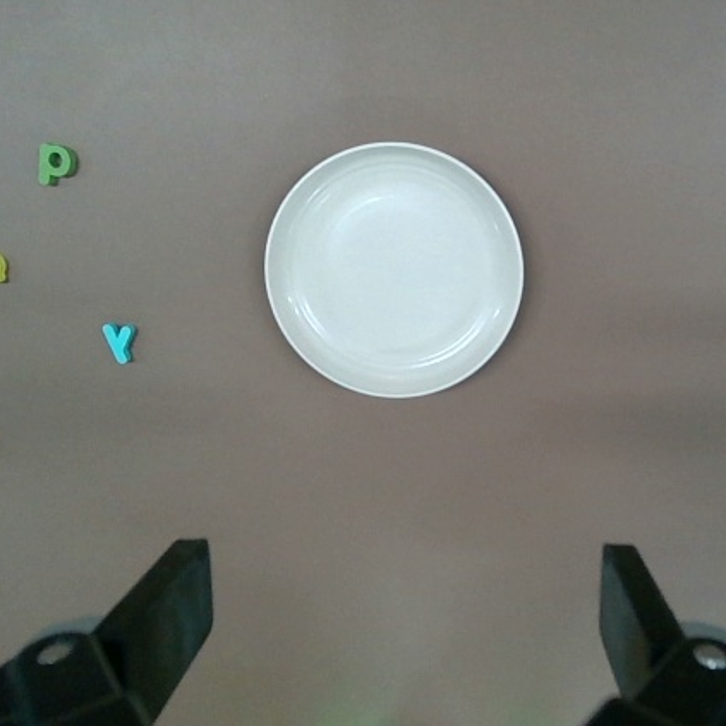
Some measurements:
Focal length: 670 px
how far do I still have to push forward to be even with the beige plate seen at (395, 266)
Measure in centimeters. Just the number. 37.5
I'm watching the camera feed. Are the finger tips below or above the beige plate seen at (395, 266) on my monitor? below
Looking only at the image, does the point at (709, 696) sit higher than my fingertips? no
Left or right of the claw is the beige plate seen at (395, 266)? left
